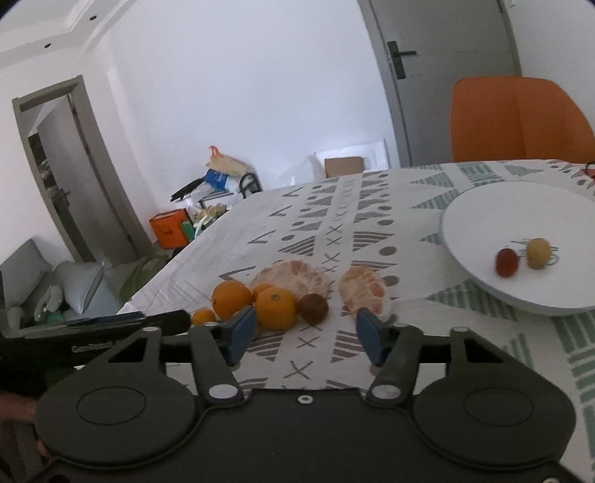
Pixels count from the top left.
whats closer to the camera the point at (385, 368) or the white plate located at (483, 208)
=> point at (385, 368)
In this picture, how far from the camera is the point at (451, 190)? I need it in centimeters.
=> 35.2
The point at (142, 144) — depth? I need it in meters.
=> 2.119
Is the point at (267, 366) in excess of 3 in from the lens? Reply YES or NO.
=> YES
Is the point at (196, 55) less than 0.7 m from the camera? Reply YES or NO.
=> NO
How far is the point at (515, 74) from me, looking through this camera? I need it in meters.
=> 1.027
